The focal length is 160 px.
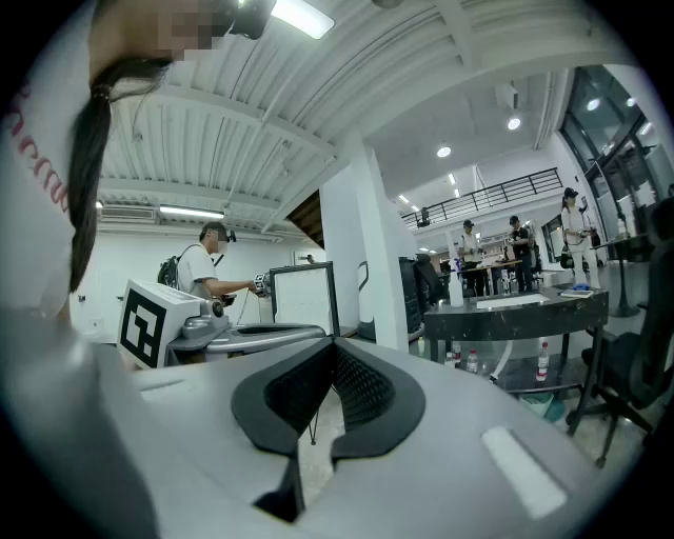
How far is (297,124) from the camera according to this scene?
1376 millimetres

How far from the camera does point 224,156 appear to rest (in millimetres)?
1539

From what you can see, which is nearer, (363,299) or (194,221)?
(363,299)

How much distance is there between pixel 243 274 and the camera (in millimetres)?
3639

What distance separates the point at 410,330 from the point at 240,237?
402.3cm

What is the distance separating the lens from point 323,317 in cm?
84.2

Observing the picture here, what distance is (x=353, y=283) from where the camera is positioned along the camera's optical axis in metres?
2.030

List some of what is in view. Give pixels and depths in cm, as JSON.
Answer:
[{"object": "bottle", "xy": [456, 287], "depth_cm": 79.1}]

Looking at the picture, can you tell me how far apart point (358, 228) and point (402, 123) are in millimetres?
1337

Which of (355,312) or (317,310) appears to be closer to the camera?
(317,310)

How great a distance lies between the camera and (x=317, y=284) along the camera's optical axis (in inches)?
34.07

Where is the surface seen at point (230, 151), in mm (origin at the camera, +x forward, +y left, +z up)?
(1483, 1336, 1434)

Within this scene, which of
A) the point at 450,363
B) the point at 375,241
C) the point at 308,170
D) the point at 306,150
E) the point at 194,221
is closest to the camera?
the point at 450,363

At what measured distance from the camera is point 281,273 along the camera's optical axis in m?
0.899

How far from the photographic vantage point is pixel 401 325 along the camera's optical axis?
1258 millimetres

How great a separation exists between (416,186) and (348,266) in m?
6.739

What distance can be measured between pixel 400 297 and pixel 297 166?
217.9 cm

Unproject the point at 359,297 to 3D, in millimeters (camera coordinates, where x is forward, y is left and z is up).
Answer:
(1958, -270, -385)
